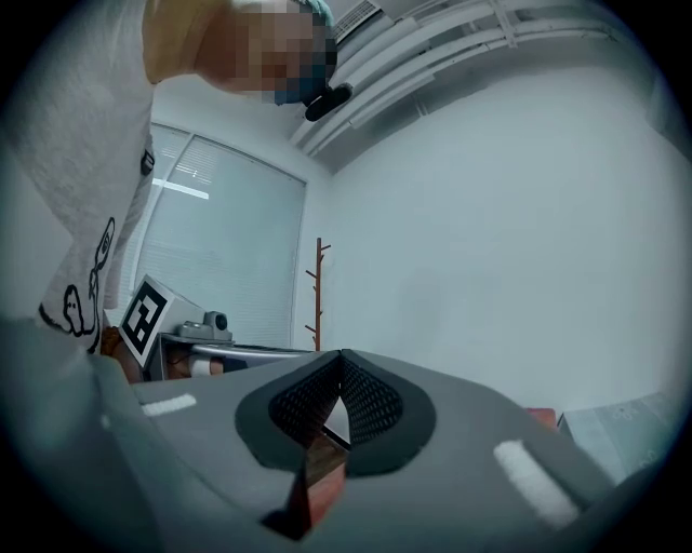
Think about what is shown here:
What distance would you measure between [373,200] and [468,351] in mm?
1164

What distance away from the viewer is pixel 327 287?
1458mm

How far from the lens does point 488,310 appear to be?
0.594 metres

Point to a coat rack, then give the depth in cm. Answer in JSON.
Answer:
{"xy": [317, 287], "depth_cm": 118.3}

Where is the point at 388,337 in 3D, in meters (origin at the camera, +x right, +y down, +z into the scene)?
(0.270, 0.401, 0.948)

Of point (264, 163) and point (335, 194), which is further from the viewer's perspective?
point (335, 194)

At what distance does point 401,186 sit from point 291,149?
1.168 meters

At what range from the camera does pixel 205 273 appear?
0.870 m

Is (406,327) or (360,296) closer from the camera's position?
(406,327)

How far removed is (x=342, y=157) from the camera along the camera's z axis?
5.381ft

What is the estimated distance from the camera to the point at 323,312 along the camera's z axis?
1.440 metres

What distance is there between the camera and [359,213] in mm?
1301

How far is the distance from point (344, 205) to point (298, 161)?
66.7 centimetres

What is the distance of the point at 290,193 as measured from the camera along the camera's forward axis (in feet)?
4.402

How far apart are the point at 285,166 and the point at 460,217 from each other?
4.823 feet

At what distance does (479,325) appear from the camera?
60.9cm

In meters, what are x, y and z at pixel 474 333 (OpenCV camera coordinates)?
(0.603, 0.284, 0.622)
